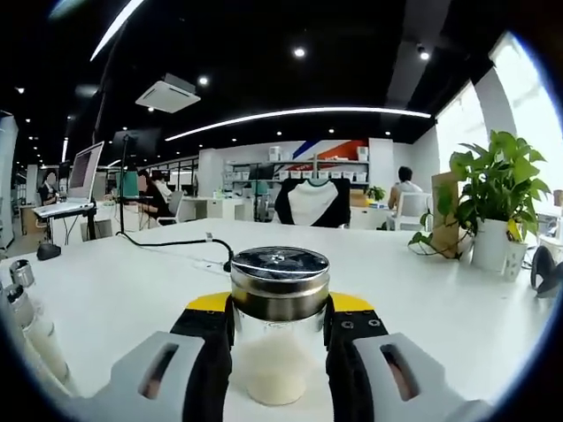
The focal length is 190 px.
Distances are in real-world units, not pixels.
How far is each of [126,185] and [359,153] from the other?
4755 millimetres

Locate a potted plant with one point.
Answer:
[499, 200]

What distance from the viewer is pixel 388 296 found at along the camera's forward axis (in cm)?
24.5

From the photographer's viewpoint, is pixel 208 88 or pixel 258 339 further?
pixel 208 88

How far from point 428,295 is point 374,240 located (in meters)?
0.41

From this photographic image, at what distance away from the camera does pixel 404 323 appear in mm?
171

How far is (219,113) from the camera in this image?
3.87 m

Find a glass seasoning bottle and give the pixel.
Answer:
(278, 361)

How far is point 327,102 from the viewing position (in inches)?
133.16

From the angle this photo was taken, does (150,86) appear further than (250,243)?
Yes

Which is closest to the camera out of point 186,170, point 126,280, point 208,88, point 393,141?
point 126,280

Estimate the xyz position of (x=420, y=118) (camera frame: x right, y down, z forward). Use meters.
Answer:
(3.277, -2.155, 3.076)

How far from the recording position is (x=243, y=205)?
12.716 ft

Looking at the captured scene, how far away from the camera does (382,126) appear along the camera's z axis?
408.2 centimetres

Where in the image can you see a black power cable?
[180,243]

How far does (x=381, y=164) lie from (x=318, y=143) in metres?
1.84

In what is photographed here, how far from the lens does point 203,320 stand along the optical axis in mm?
69

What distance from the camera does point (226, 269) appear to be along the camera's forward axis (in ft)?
1.13

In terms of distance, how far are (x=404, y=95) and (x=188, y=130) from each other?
16.980ft

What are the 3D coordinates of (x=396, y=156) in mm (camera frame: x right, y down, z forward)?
(3037, -1449, 4132)

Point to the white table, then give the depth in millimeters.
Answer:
(130,300), 187 millimeters
